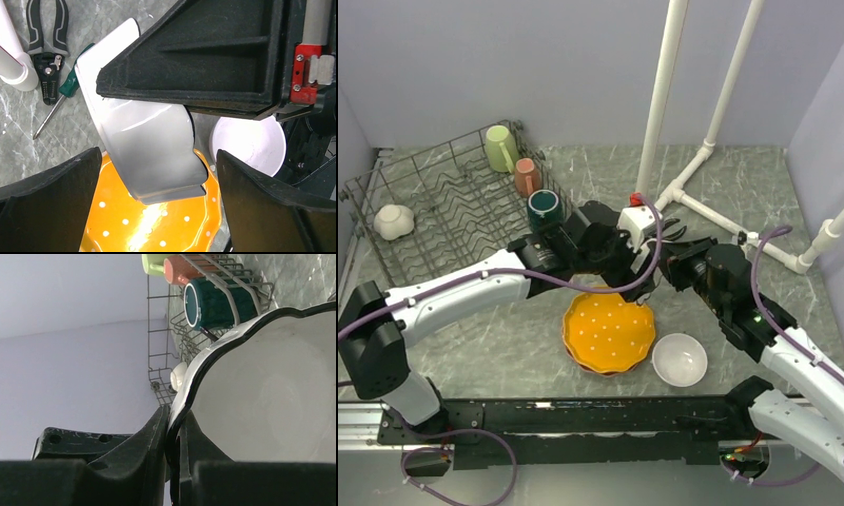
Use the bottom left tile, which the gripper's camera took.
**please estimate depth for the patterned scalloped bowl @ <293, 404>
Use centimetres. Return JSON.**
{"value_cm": 17.0}

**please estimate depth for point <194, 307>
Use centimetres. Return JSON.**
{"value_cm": 42.6}

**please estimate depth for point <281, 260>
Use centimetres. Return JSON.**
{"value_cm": 35.9}

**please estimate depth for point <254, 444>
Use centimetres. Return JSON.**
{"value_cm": 16.8}

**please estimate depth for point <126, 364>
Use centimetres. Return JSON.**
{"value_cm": 92.5}

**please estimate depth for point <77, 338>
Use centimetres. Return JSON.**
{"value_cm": 92.7}

